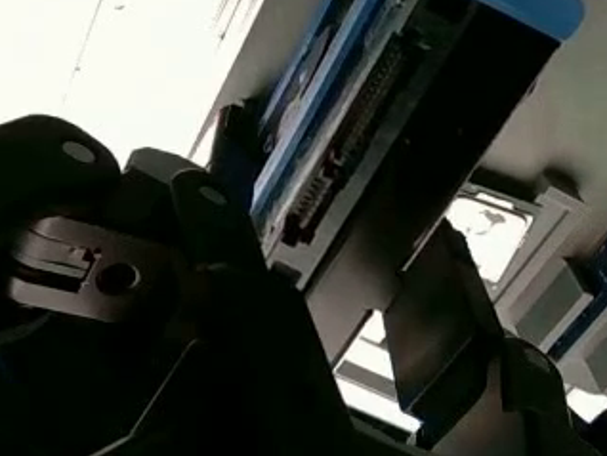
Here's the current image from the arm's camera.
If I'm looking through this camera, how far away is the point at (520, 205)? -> 28 cm
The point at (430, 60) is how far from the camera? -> 12 cm
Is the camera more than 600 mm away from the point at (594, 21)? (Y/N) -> N
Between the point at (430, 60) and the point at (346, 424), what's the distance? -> 6 cm
